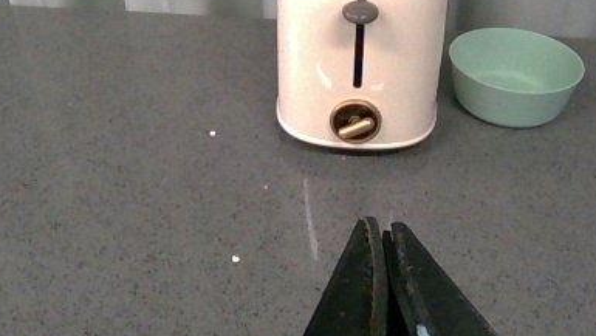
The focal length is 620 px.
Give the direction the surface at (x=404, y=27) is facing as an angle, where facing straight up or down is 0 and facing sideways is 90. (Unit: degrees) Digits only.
87

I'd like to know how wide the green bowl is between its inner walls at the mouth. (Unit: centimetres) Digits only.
12.0

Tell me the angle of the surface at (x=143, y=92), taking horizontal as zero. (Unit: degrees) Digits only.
0

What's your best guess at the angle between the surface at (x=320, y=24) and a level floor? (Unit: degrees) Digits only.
88

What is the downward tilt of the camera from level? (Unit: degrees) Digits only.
37

